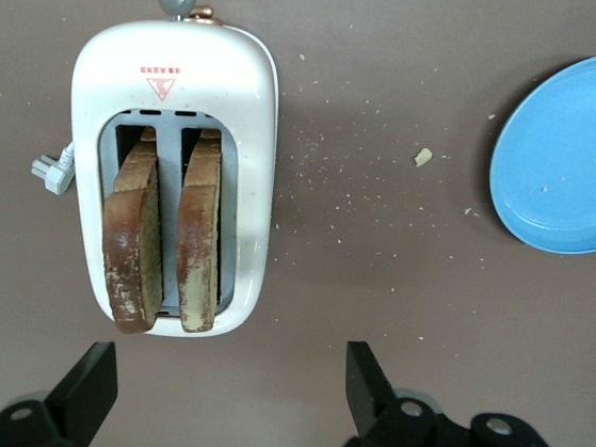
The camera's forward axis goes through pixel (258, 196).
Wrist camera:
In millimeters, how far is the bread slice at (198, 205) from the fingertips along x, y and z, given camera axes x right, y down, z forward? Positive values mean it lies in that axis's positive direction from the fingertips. (-21, -58, 53)
